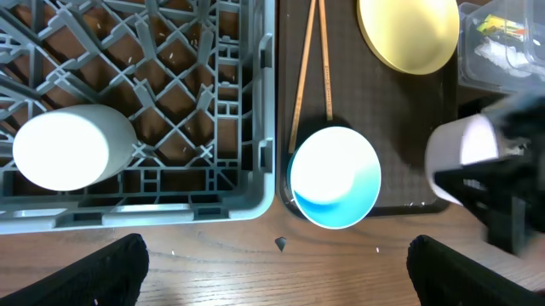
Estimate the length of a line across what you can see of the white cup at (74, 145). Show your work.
Actual size ≈ 5.7 cm
Edge pixels: (62, 109), (87, 185)
Size in the image = sqrt((87 - 62)^2 + (185 - 109)^2) = 80 px
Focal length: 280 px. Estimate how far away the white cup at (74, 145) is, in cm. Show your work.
Depth = focal length * actual size / size in the image = 280 * 5.7 / 80 = 19.9 cm
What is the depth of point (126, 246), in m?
0.09
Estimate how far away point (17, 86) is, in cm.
23.4
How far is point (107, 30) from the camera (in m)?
0.29
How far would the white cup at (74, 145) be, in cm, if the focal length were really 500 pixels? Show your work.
Depth = focal length * actual size / size in the image = 500 * 5.7 / 80 = 35.6 cm
